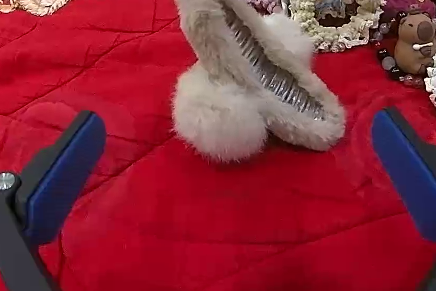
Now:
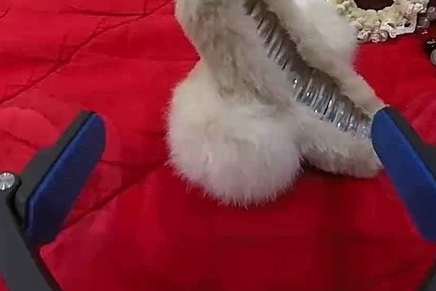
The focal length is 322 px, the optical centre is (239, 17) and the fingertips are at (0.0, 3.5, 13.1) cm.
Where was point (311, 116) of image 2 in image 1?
[274, 98]
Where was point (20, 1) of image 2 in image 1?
[45, 19]
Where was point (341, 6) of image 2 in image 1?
[304, 23]
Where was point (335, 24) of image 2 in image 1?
[296, 37]
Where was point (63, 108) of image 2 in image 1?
[89, 101]
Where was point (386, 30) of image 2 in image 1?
[342, 42]
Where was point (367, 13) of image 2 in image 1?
[328, 29]
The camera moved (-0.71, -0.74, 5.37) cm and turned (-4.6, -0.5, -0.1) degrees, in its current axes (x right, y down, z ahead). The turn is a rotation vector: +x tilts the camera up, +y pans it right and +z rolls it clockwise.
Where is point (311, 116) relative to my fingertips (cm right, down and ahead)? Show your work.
Same point in image 1: (274, 98)
Lens distortion: small
Without the rotation = (274, 98) rotated by (4.6, 0.5, 0.1) degrees = (276, 71)
Parallax in y = 71 - 116 = -45 px
Pixels from centre = 71 - 17 = 54 px
Depth = (focal length * move down - pixels from centre * move ahead) / parallax = (322 * (-0.74) - 54 * 5.37) / (-45) = (-238.28 - 289.98) / (-45) = -528.26 / (-45) = 11.7 cm
Right of the camera ≈ 2.7 cm
Down from the camera ≈ 3.8 cm
Offset = (right, down, depth) - fingertips = (2.7, 3.8, 11.7) - (0.0, 3.5, 13.1) = (2.7, 0.3, -1.4) cm
Would closing now pinch that exact spot? maybe
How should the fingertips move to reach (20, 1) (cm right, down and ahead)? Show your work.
Same point in image 1: (45, 19)
Lens distortion: too large to triangulate
Depth ≈ 20.9 cm
Right of the camera ≈ -17.1 cm
Down from the camera ≈ -1.3 cm
Offset = (right, down, depth) - fingertips = (-17.1, -1.3, 20.9) - (0.0, 3.5, 13.1) = (-17.1, -4.8, 7.8) cm
Would closing now pinch that exact spot? no
